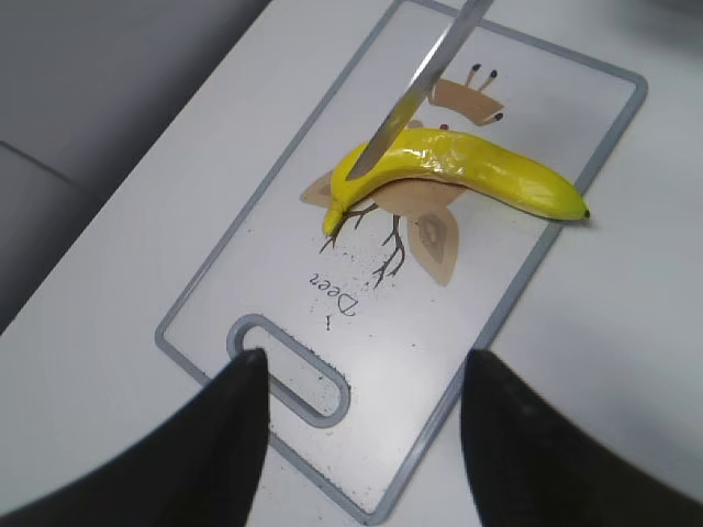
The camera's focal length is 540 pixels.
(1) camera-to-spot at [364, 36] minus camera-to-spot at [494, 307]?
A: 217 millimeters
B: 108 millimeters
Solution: B
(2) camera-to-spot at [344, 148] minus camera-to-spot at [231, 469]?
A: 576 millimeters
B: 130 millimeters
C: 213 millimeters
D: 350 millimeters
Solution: D
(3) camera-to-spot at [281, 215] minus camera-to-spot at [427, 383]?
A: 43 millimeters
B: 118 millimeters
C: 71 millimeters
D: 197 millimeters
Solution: C
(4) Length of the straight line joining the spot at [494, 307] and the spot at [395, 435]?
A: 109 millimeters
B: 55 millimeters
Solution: A
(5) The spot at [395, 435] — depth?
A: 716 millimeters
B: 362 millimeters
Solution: B
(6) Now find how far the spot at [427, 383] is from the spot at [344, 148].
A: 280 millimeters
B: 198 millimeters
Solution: B
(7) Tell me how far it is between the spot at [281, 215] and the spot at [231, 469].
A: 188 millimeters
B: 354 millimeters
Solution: B
